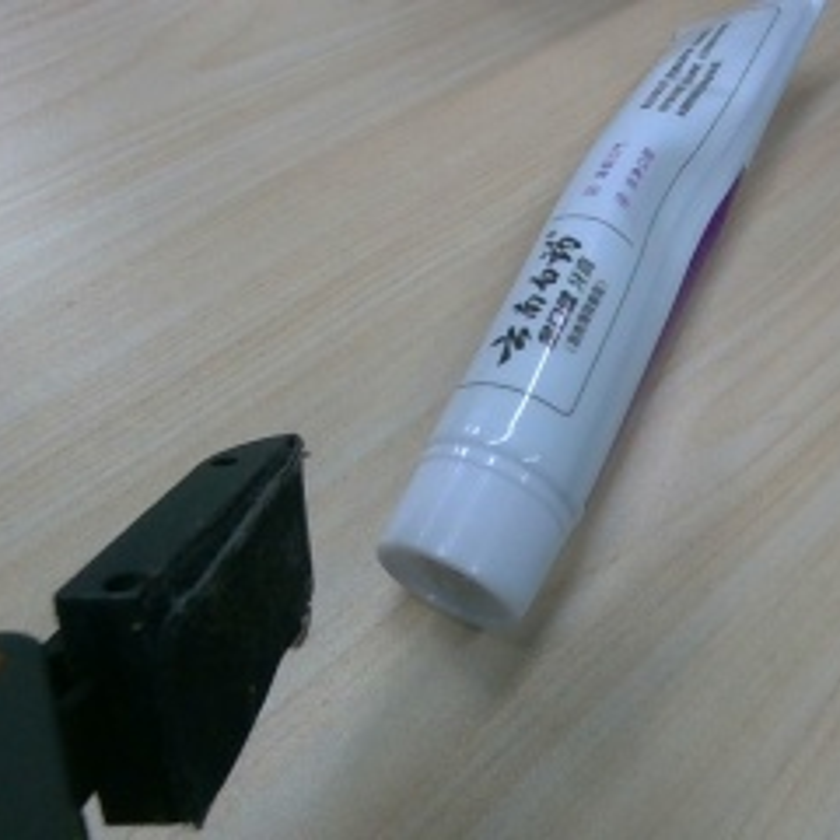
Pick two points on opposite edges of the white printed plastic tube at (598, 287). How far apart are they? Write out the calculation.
Actual span ≈ 2.9 cm
Opposite edges: (532, 254), (663, 320)
Span in pixels = √((663 - 532)² + (320 - 254)²) = 147 px
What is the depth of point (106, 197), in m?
0.18
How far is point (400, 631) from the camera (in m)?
0.13
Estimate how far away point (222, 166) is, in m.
0.19
